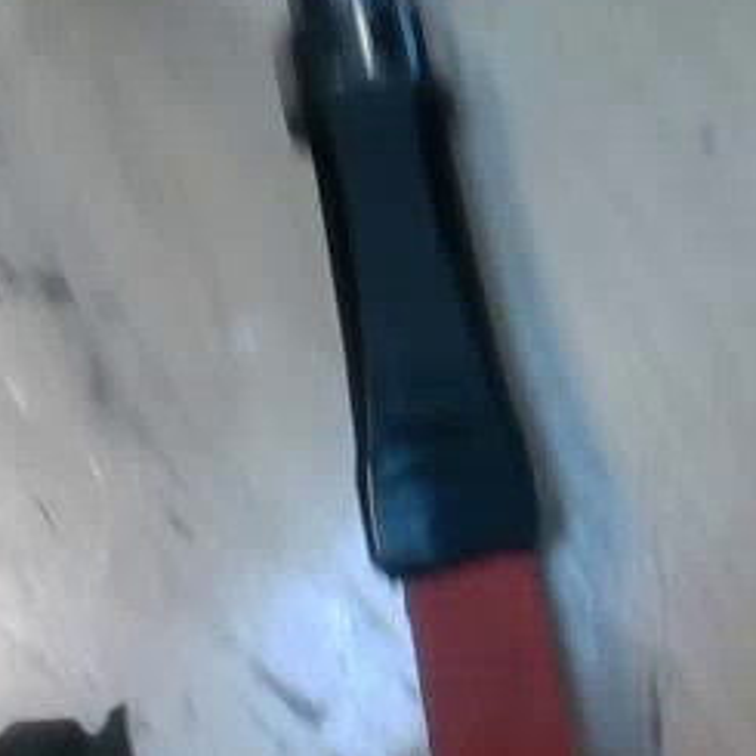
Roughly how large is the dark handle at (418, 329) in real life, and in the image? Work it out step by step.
Actual size ≈ 7.2 cm
Opposite edges: (375, 83), (460, 564)
Apparent size = sqrt((460 - 375)^2 + (564 - 83)^2) = 488 px
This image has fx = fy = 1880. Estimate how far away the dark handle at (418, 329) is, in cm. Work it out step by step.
Distance = focal length * actual size / apparent size = 1880 * 7.2 / 488 = 27.7 cm
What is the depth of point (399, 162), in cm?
27.8
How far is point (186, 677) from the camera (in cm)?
29.5
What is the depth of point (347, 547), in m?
0.297
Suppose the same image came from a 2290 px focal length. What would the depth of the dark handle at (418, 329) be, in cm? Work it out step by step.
Distance = focal length * actual size / apparent size = 2290 * 7.2 / 488 = 33.8 cm
